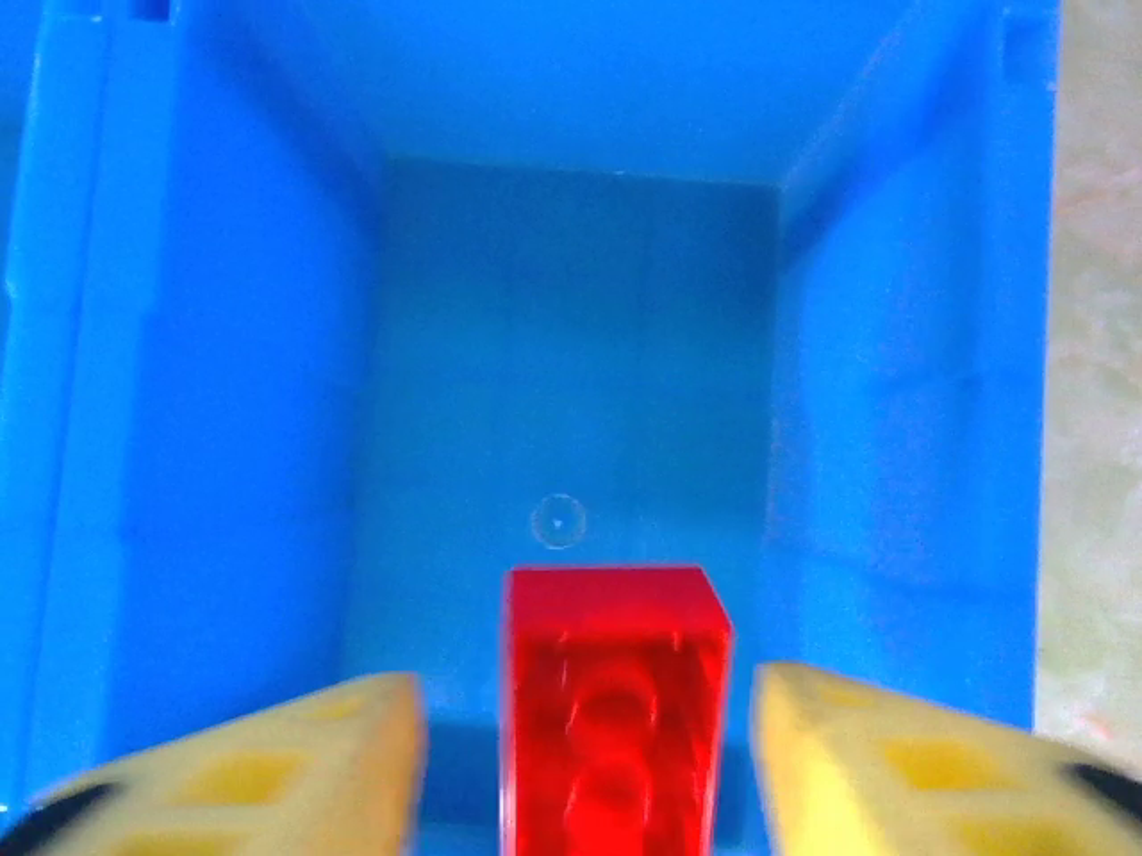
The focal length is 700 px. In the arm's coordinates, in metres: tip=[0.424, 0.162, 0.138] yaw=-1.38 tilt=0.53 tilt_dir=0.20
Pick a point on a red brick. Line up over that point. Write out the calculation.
Red brick: at (616, 714)
Going straight down, the gripper lands at: (589, 701)
Error right in the image ≈ 0.003 m
Error up in the image ≈ 0.000 m
Image right, in the arm's axes = (cos(yaw), sin(yaw)) = (cos(-1.38), sin(-1.38)) = (0.190, -0.982)
Image up, in the arm's axes = (-sin(yaw), cos(yaw)) = (0.982, 0.190)
Move = error right · image right + error up · image up = 0.003 · (0.190, -0.982) + 0.000 · (0.982, 0.190) = (0.001, -0.003) m
New position = tip + move = (0.424, 0.162) + (0.001, -0.003) = (0.425, 0.159) m
Length of the move = √(0.001² + (-0.003)²) = 0.003 m
Already lined up (within 0.02 m)? 0.003 < 0.02, so yes
